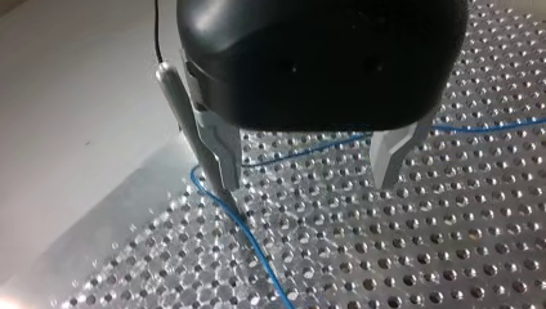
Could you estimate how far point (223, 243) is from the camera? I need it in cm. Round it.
About 32 cm
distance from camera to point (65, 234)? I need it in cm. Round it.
About 34 cm
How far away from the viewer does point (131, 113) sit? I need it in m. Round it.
About 0.43 m
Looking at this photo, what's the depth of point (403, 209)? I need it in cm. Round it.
About 32 cm
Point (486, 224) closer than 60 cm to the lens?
Yes
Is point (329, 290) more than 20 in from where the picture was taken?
No
